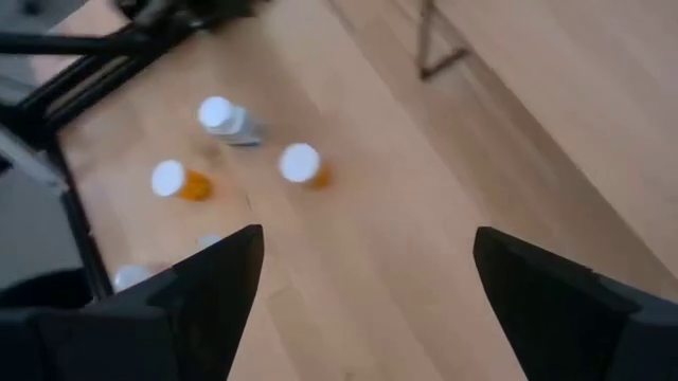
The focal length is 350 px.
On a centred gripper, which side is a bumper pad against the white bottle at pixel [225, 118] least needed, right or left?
right
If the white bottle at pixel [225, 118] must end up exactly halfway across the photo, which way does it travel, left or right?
right
